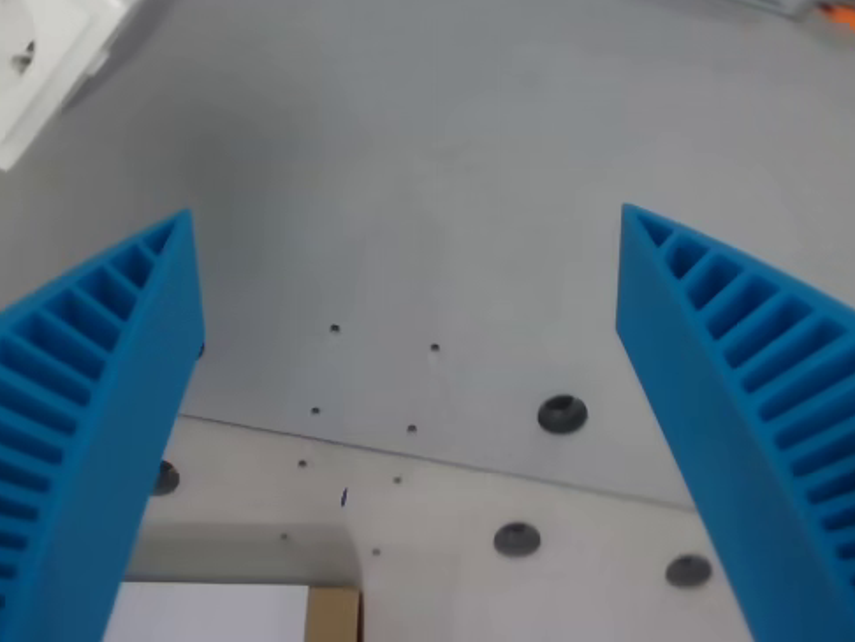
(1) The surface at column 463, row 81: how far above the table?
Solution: 0.0 inches
